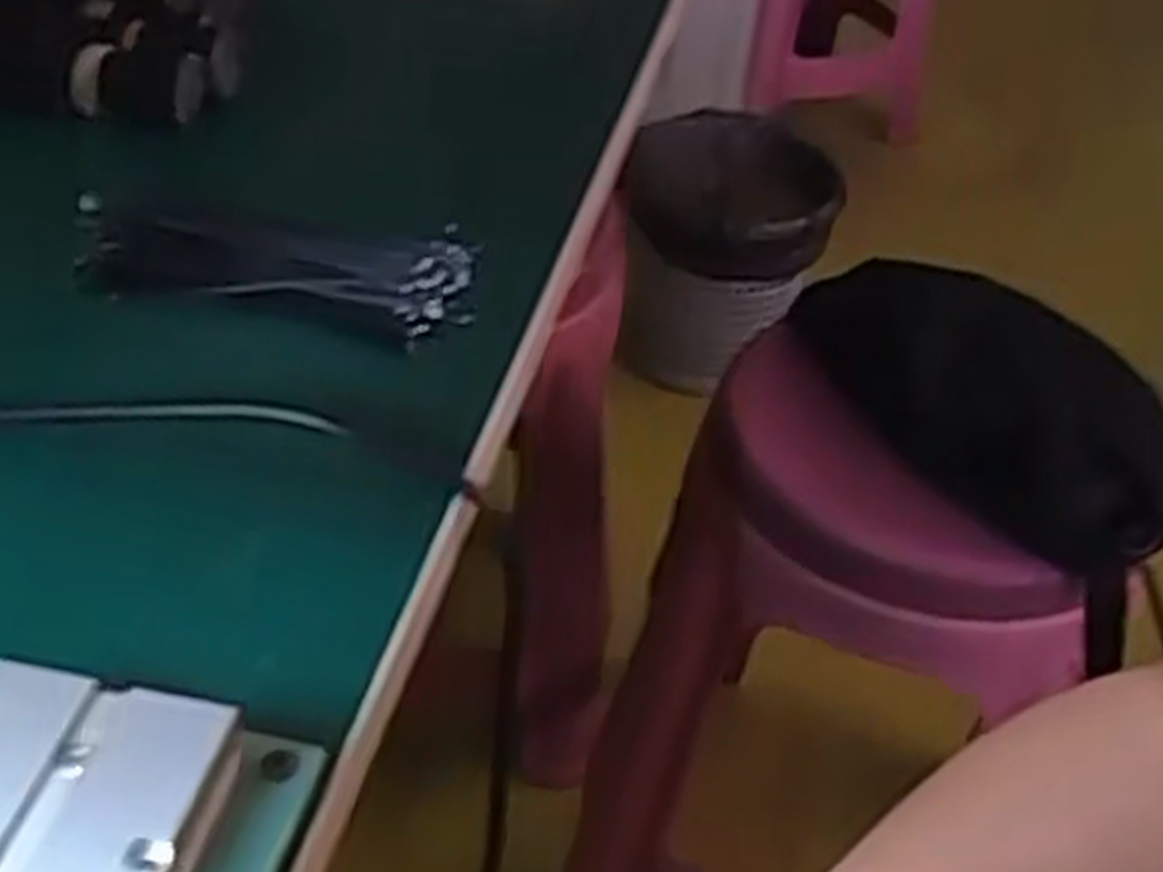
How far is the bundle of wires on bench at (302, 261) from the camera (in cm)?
48.2
